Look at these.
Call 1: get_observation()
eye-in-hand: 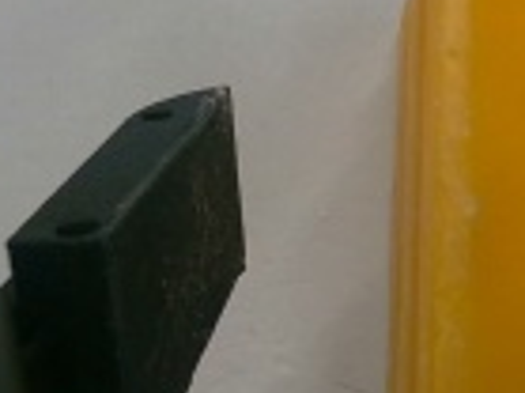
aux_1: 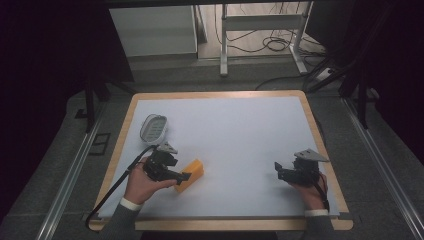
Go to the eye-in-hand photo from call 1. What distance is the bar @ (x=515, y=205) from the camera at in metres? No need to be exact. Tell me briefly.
0.11 meters.
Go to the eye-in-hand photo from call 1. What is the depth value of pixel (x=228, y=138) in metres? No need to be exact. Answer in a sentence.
It's 0.11 meters away.
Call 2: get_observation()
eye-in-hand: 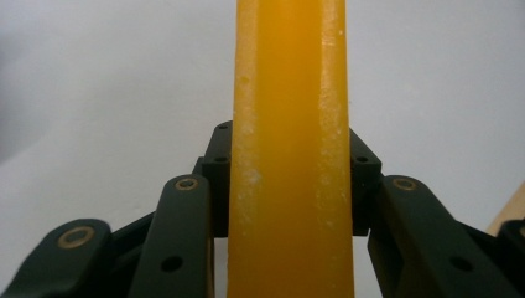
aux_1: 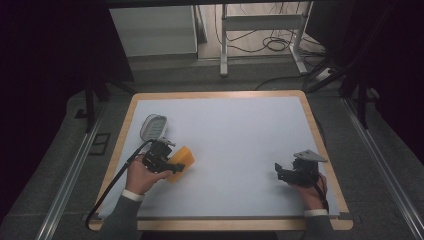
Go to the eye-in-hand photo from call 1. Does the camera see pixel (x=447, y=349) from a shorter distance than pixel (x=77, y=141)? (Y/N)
Y.
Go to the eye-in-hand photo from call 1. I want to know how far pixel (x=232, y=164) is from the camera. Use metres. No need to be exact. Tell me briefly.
Roughly 0.11 meters.
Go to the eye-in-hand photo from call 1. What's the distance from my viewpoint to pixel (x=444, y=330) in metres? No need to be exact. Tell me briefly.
Maybe 0.11 meters.
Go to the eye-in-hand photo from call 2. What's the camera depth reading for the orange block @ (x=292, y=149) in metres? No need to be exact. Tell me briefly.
About 0.07 meters from the camera.
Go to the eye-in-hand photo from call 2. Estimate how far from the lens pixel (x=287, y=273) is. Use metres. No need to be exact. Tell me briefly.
Depth: 0.07 meters.
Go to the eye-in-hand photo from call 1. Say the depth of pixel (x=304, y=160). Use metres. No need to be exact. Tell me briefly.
About 0.19 meters from the camera.
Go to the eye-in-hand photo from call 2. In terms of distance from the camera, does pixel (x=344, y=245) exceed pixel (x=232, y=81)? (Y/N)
N.
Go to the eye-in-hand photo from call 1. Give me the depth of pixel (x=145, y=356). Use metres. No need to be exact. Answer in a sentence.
The camera is 0.09 meters from pixel (x=145, y=356).
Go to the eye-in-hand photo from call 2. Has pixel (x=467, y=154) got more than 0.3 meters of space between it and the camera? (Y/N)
N.
